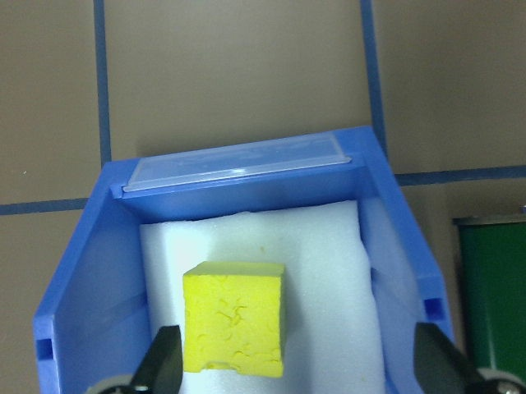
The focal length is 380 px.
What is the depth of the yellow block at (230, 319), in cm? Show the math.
True size ≈ 5.8 cm
Edge pixels: (184, 319), (281, 319)
Size in pixels = 281 - 184 = 97 px
Depth = focal length · true size / size in pixels = 380 · 5.8 / 97 = 22.7 cm
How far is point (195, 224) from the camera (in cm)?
29.3
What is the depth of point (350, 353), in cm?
27.7
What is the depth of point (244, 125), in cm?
32.6
